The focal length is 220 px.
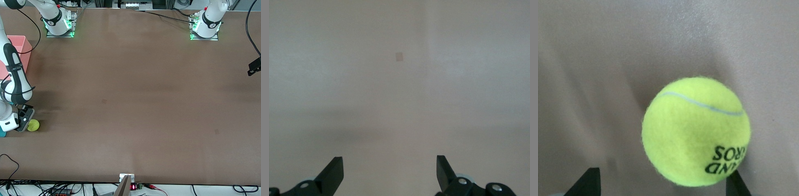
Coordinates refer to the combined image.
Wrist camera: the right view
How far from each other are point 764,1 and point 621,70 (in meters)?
0.115

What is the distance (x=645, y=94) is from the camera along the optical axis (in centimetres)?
16.6

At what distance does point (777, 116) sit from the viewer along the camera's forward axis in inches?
6.37

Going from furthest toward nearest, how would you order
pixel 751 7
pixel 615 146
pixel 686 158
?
pixel 615 146
pixel 751 7
pixel 686 158

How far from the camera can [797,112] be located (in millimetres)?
160

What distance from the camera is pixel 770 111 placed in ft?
0.530

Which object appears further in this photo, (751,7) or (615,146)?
(615,146)

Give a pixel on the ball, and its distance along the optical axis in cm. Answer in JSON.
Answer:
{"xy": [696, 130], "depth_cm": 10.0}

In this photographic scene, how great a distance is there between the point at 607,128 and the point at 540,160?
0.208 feet

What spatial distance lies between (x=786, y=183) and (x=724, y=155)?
0.107 meters

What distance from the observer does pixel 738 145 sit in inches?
4.09

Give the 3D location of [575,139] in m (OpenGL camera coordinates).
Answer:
(-0.074, -0.033, -0.176)

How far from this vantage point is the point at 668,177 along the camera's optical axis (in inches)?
4.58

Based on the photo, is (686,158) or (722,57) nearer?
(686,158)

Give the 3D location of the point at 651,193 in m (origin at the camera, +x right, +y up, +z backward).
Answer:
(-0.014, -0.080, -0.180)

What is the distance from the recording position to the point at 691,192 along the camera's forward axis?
0.177 metres

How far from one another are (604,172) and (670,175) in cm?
8.8

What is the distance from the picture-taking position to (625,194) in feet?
0.595
